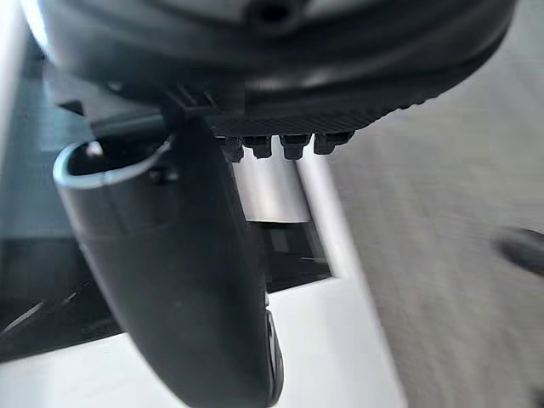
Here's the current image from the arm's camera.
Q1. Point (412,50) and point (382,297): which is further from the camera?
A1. Point (382,297)

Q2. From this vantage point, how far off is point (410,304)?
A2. 62.1 centimetres

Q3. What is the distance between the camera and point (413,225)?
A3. 63.1 centimetres

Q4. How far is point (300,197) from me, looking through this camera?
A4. 72.2 centimetres

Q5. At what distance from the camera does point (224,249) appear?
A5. 6.1 centimetres

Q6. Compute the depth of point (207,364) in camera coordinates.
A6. 6.4 centimetres

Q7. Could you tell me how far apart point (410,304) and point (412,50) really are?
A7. 70.6 centimetres

